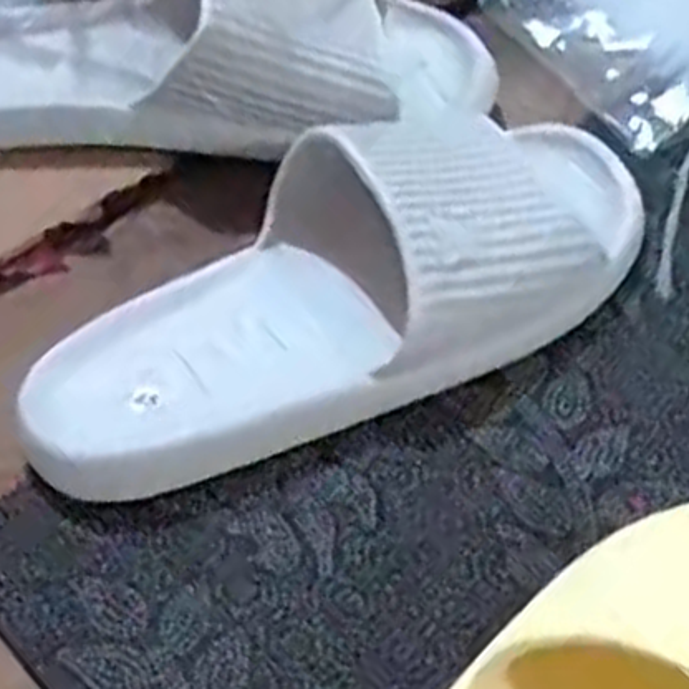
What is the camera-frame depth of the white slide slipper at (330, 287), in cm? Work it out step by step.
Edge pixels: (17, 403), (627, 168)
Real span parallel to the image plane ~ 25.6 cm
Apparent span = sqrt((627 - 17)**2 + (403 - 168)**2) = 654 px
Focal length ~ 1250 px
Distance = focal length * real span / apparent span = 1250 * 25.6 / 654 = 48.9 cm
